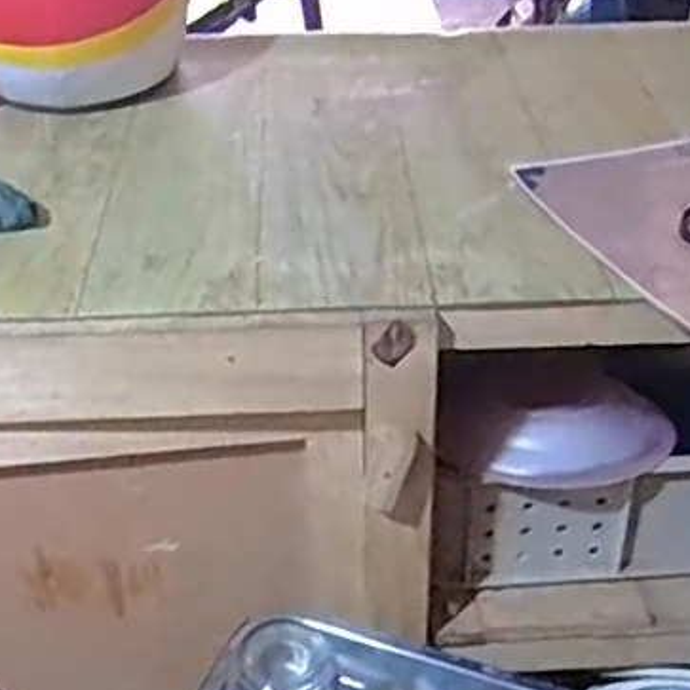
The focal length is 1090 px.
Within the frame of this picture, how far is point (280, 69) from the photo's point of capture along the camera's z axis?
45.11 inches

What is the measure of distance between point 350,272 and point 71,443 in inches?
9.68

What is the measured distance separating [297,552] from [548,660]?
25.1cm

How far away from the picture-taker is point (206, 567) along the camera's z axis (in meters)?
0.93

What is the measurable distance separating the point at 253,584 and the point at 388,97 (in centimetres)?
48.5

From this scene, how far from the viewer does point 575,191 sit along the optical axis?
2.957ft

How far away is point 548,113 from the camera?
1104 millimetres

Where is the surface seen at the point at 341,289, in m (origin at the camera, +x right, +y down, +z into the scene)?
(-0.003, -0.040, 0.783)

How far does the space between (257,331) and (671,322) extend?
286mm

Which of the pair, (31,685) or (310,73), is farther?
(310,73)

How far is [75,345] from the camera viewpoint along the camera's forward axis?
749 millimetres

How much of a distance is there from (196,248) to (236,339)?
0.338 feet

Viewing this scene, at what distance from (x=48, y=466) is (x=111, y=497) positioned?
0.06 m

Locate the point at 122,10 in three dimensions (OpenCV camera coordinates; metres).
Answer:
(-0.213, -0.321, 1.045)

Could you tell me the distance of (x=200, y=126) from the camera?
100.4 cm

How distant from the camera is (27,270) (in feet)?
2.65

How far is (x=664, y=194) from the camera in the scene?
89.0cm

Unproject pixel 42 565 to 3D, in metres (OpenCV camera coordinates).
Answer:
(-0.252, 0.184, 0.907)

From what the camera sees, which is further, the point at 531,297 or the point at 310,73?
the point at 310,73

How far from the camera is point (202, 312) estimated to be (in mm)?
757

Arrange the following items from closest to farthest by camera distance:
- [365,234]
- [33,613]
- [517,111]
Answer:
[365,234], [33,613], [517,111]

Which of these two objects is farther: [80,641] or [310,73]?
[310,73]

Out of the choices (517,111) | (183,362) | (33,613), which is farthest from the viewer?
(517,111)
